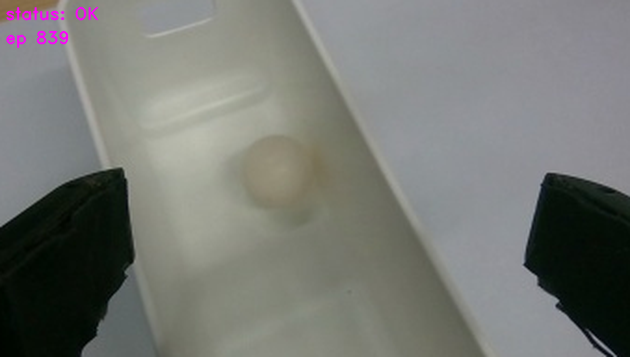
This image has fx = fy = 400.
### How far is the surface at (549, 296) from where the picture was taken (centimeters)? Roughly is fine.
That's 23 centimeters.

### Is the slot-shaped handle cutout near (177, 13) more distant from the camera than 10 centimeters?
yes

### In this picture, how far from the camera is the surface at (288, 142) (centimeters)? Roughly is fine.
25 centimeters or so.

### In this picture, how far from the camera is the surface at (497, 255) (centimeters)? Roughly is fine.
Its depth is about 24 centimeters.

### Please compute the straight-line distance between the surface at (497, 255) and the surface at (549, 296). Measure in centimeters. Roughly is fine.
Approximately 3 centimeters.

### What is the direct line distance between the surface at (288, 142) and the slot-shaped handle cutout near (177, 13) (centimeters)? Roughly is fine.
Around 13 centimeters.

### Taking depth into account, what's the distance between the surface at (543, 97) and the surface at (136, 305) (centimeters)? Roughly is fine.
That's roughly 29 centimeters.

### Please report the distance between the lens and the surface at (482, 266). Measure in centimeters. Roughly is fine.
The camera is 23 centimeters from the surface at (482, 266).

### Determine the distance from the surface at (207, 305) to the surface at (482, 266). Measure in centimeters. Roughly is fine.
approx 16 centimeters

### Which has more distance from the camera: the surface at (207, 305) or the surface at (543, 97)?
The surface at (543, 97), it's more distant.

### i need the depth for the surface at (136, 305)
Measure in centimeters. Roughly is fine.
I'd estimate 22 centimeters.

